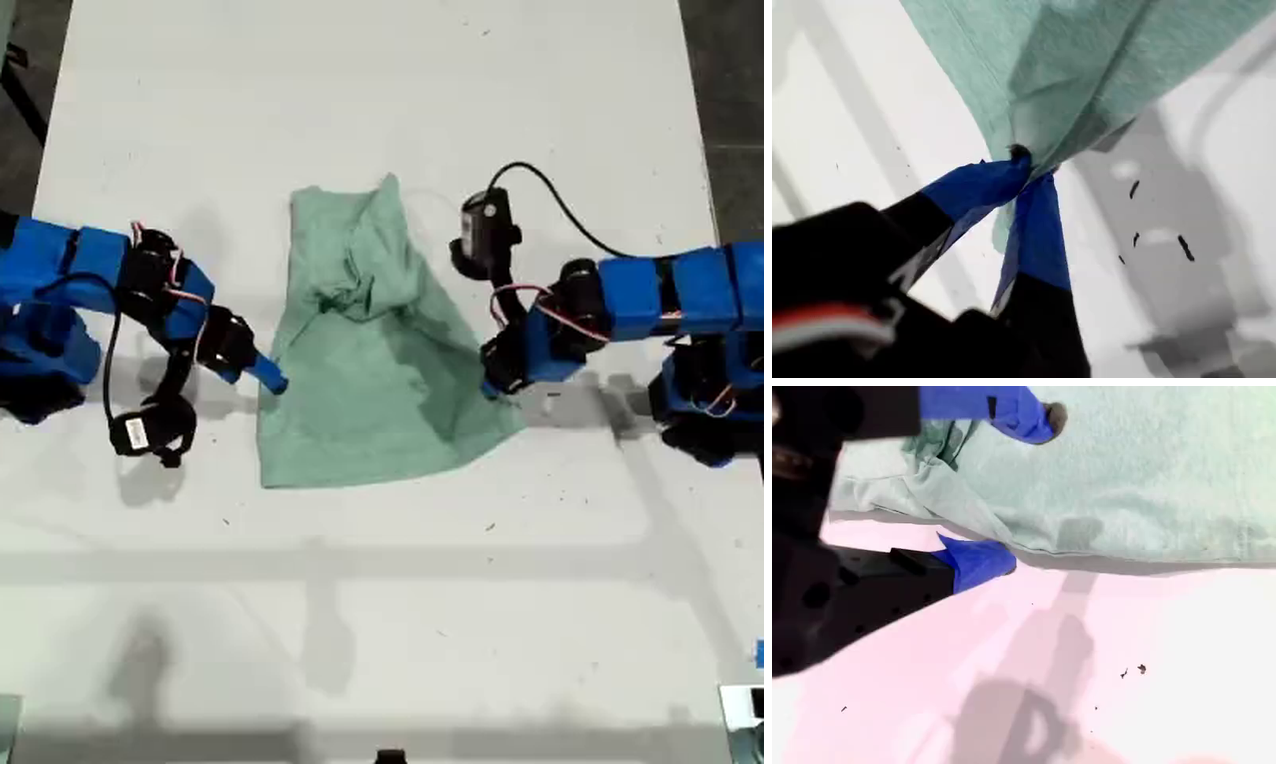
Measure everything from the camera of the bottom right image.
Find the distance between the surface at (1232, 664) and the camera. 10.6 centimetres
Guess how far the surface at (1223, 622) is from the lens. 11.1 centimetres
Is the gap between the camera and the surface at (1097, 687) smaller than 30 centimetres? yes
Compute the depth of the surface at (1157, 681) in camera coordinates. 11.4 centimetres
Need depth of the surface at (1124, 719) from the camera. 11.6 centimetres
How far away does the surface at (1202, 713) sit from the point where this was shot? 10.7 centimetres
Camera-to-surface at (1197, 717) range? 10.7 centimetres
